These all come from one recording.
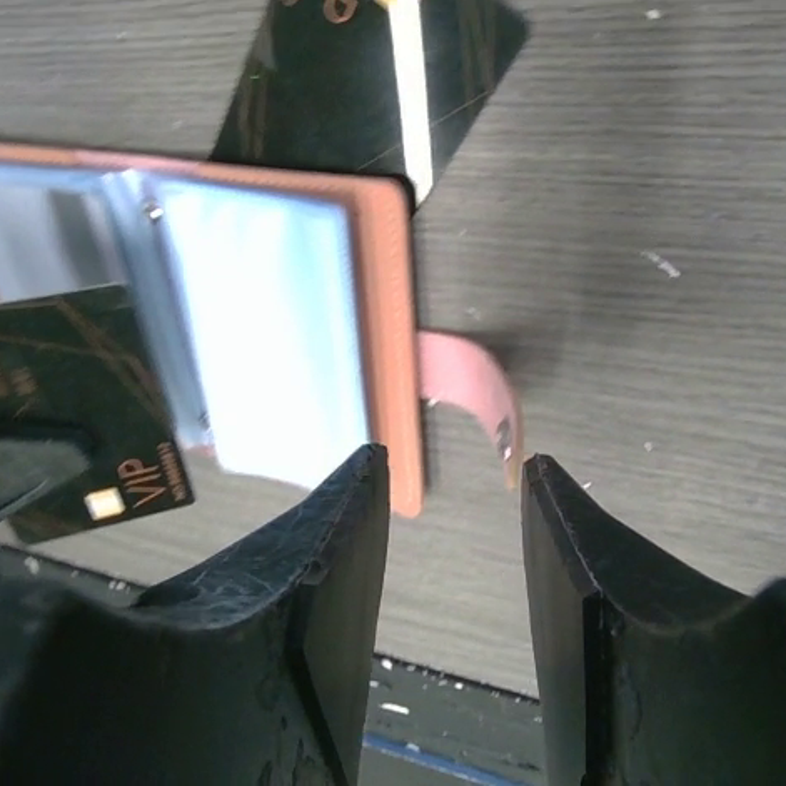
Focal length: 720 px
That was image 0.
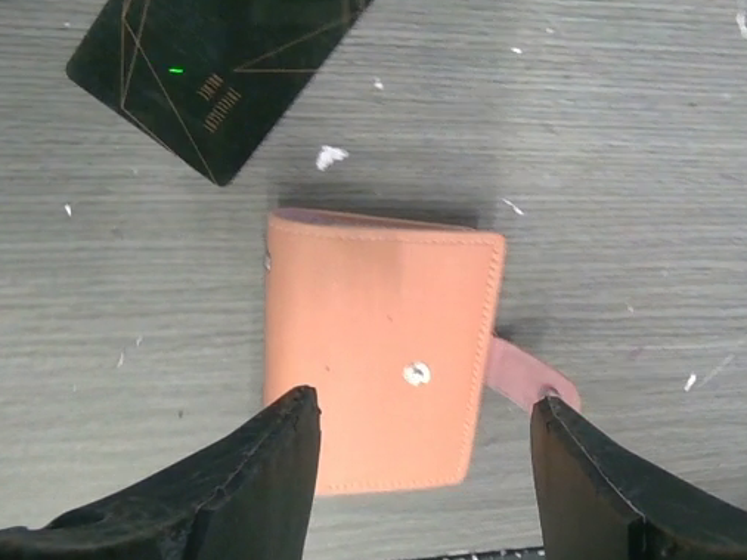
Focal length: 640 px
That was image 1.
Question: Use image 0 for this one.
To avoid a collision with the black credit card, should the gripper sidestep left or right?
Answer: Right

